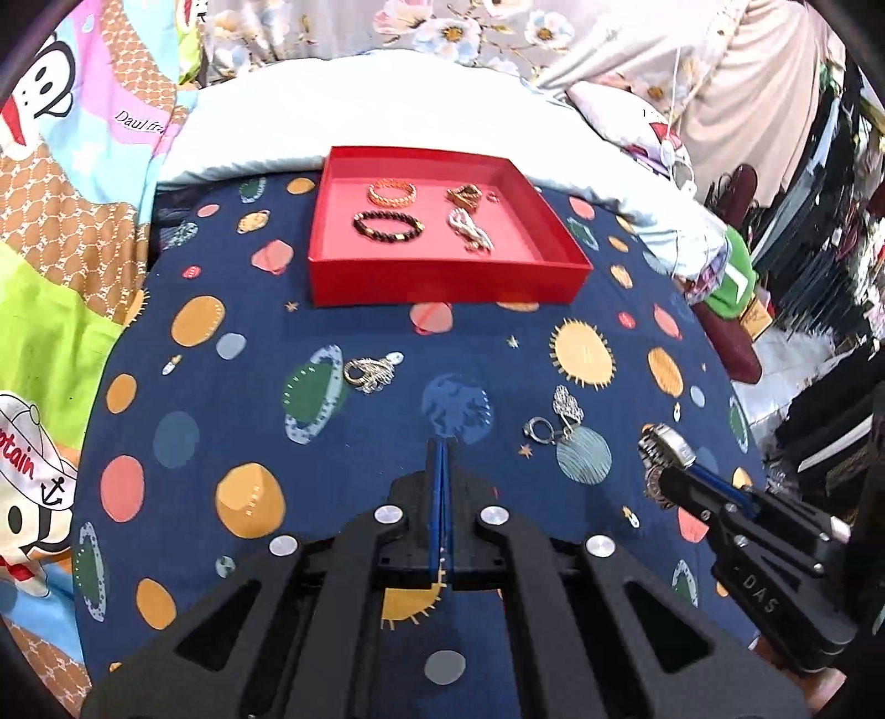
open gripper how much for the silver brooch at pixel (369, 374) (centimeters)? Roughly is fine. Best guess: 4 centimeters.
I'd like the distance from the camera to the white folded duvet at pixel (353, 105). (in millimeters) Maybe 488 millimeters.
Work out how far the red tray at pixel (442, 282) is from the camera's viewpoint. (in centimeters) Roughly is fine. Around 26 centimeters.
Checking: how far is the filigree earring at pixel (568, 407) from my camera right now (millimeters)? 253 millimeters or so.
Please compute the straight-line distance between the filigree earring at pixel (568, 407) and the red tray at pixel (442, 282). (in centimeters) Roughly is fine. That's roughly 14 centimeters.
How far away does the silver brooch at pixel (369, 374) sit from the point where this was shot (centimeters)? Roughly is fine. Its depth is about 24 centimeters.
